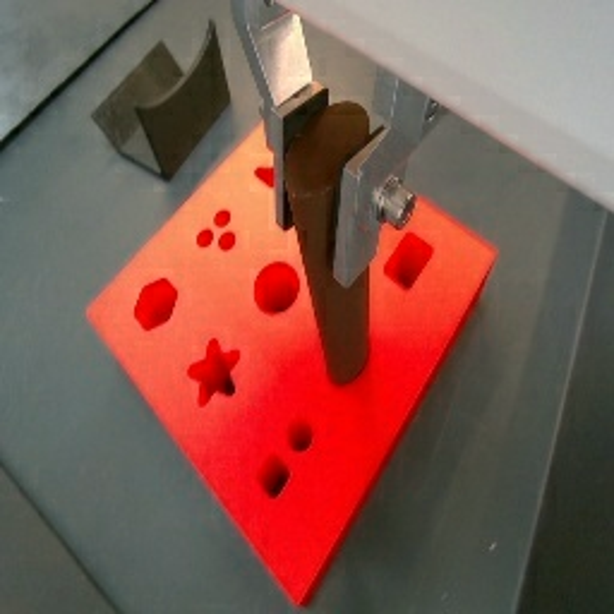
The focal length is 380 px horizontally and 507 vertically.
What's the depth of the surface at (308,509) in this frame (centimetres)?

About 22.3 cm.

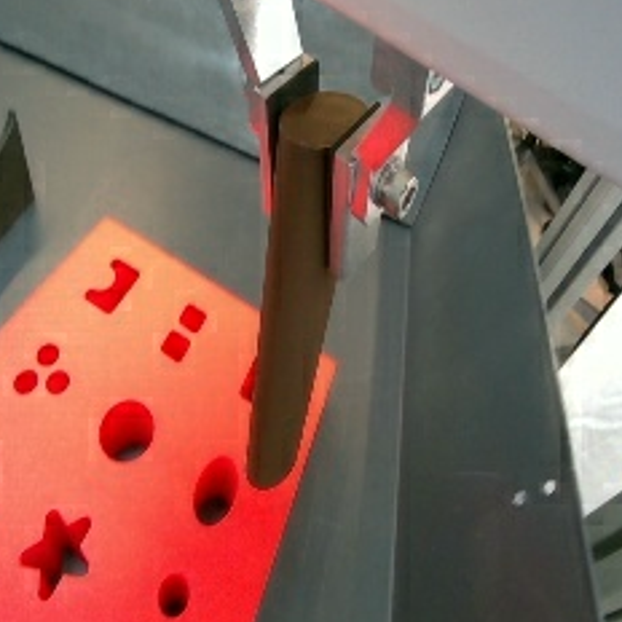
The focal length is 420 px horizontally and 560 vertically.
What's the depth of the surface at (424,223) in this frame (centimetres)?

About 52.3 cm.

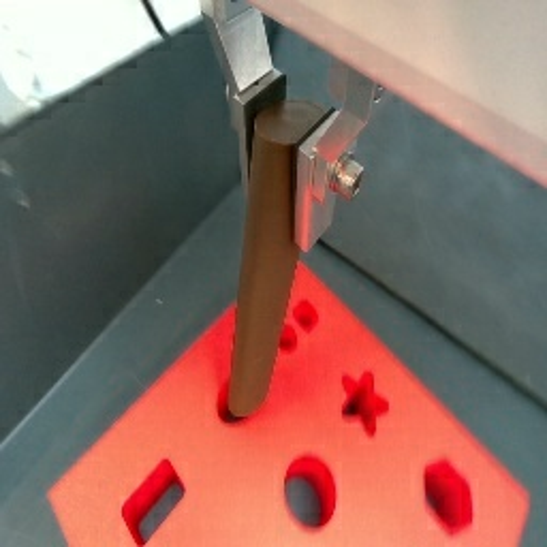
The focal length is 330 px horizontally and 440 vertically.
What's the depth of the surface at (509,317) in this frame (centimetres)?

About 31.8 cm.

